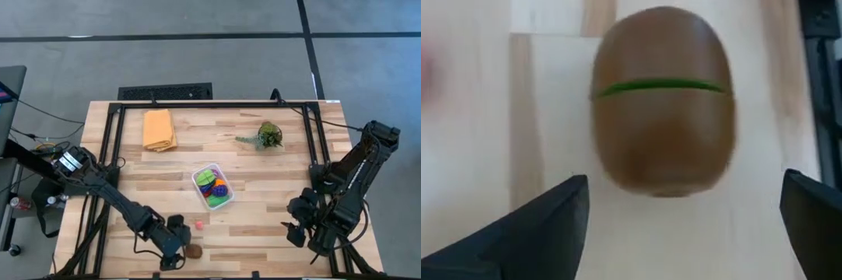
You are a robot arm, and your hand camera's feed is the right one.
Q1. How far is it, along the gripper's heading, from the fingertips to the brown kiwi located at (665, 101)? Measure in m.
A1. 0.011m

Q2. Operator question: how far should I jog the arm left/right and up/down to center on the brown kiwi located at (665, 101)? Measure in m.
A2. 0.005m left, 0.024m up

